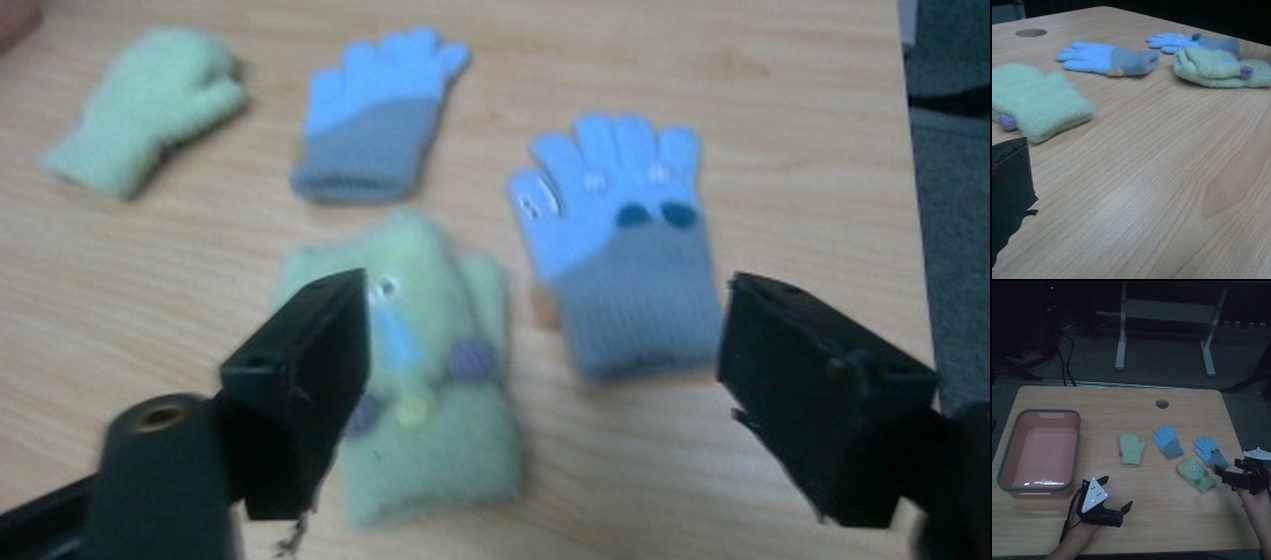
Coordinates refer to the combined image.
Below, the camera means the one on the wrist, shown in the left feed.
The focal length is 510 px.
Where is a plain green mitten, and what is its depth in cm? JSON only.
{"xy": [146, 110], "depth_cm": 26.5}
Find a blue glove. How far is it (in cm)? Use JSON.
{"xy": [380, 110], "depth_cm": 25.5}
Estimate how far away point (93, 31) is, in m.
0.35
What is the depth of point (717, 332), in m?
0.17
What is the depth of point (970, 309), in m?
0.80
